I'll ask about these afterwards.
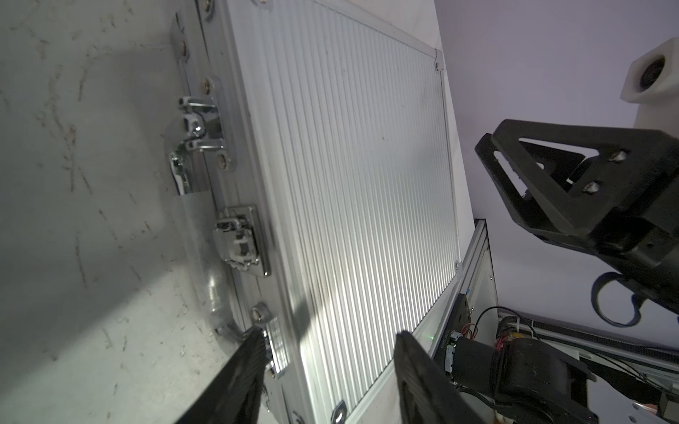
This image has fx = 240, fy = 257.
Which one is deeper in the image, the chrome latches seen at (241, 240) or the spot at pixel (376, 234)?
the spot at pixel (376, 234)
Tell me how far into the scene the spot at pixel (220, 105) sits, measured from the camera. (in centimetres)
9.1 cm
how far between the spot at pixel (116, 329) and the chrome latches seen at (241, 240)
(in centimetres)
7.4 cm
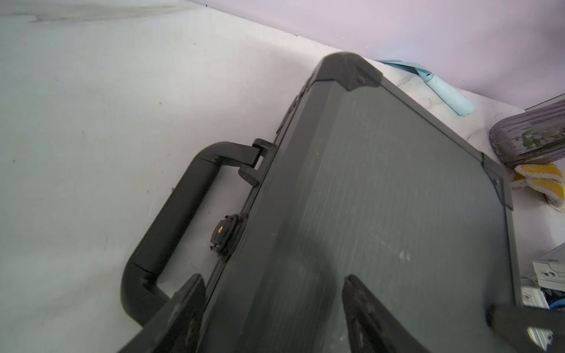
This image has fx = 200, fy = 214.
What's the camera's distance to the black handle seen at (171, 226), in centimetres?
13.9 cm
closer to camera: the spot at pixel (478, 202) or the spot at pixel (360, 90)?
the spot at pixel (360, 90)
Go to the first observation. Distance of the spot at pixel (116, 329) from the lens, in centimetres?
10.7 cm
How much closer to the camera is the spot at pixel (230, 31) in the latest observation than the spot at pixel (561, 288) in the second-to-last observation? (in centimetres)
30.5 cm
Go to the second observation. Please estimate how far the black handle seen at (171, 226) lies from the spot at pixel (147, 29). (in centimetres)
18.1 cm
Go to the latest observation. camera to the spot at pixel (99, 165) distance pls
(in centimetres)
15.3 cm
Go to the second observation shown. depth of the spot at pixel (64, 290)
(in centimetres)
13.0 cm
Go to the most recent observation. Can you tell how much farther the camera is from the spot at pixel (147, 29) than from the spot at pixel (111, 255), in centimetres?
4.9 cm
